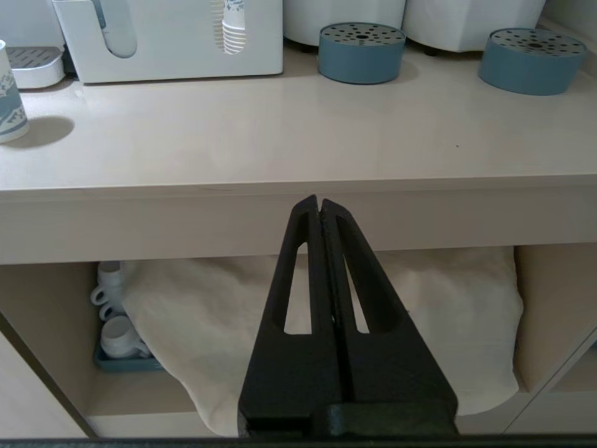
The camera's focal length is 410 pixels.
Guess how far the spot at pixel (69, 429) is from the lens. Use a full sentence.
The estimated depth of the spot at pixel (69, 429) from the camera is 66.1 centimetres.
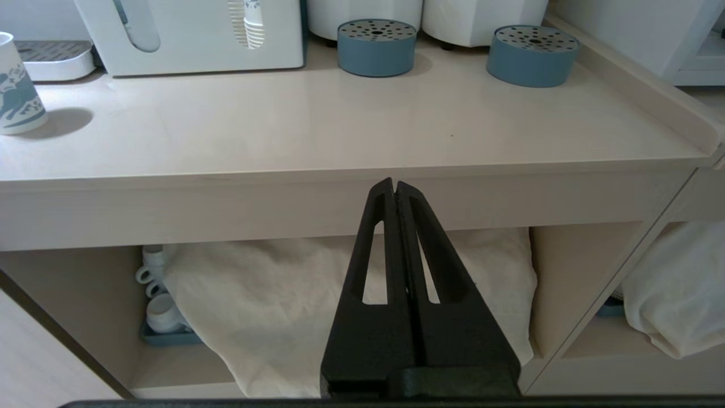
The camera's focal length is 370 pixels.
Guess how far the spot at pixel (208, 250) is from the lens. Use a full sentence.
The estimated depth of the spot at pixel (208, 250) from the camera is 65.7 centimetres.
